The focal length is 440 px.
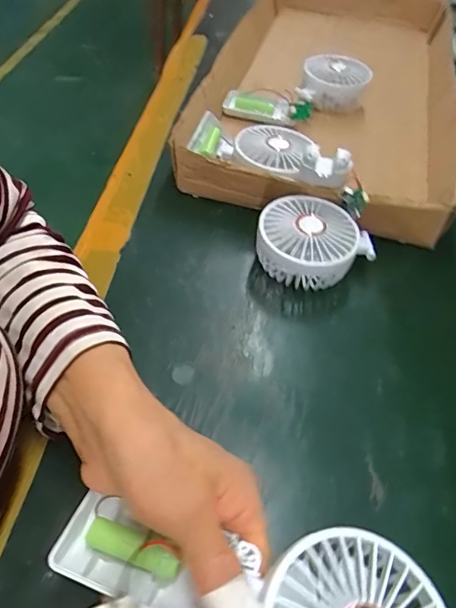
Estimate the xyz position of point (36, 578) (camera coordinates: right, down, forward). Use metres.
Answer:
(-0.107, 0.153, 0.243)

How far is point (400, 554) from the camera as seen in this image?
0.20 m

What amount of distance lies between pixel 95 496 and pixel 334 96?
548mm

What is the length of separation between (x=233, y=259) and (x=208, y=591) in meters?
0.28

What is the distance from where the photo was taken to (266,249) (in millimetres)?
374

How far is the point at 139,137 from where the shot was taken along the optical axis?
530 millimetres

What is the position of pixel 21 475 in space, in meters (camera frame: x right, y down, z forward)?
(-0.124, 0.103, 0.263)

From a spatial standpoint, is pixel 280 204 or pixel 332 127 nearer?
pixel 280 204

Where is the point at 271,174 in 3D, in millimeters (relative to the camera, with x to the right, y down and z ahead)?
(41, -121, 421)

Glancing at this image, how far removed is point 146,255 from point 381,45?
2.234 ft

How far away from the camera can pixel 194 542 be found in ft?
0.60

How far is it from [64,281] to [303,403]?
0.18 meters

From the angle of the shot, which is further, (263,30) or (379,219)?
(263,30)

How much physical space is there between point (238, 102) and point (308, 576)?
53.1cm

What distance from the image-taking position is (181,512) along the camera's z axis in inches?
7.34

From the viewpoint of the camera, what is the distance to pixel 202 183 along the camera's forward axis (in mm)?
453

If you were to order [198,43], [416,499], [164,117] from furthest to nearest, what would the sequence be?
[198,43]
[164,117]
[416,499]

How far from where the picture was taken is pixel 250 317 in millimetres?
369

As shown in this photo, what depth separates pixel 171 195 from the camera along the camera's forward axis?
1.545 feet

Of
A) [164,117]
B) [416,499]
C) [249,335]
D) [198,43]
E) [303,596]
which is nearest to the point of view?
[303,596]

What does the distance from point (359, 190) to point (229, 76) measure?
31.8cm

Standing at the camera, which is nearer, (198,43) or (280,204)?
(280,204)

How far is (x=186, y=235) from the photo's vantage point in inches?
17.13
